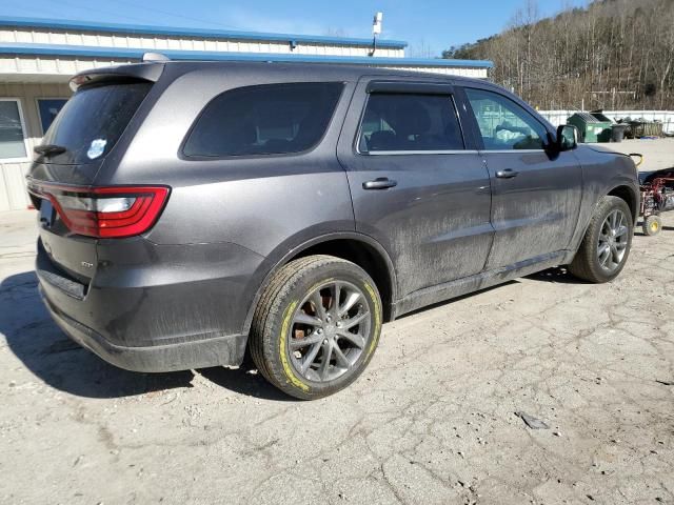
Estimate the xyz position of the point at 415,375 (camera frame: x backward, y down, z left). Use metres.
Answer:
(-3.23, 0.79, -0.51)

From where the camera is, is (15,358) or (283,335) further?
(15,358)

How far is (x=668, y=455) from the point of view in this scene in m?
2.39

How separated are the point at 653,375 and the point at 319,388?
210cm

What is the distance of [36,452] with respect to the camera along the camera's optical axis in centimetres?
253

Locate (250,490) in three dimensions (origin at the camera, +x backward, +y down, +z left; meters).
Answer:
(-2.23, 1.06, 0.39)

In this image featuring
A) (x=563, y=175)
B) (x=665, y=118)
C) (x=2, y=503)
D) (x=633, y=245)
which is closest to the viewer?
(x=2, y=503)

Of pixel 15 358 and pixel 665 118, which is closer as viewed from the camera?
pixel 15 358

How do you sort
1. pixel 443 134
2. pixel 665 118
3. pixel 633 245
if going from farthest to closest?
pixel 665 118 > pixel 633 245 > pixel 443 134

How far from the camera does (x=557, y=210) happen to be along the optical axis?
4188 millimetres

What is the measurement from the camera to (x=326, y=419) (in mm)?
2764

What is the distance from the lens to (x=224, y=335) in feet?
8.45

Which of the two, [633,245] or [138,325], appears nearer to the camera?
[138,325]

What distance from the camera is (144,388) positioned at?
312 cm

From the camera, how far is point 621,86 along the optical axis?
60.9m

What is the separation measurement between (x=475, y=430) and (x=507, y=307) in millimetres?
1917

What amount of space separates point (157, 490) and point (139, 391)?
3.16ft

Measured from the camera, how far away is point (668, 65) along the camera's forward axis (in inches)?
2136

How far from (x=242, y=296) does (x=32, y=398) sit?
5.27 ft

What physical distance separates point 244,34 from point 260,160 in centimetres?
1278

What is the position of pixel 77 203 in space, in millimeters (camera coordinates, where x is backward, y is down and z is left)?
(-2396, -234, 1242)

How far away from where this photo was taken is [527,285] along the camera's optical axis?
4.88 metres

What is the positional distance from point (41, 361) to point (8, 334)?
0.74 metres
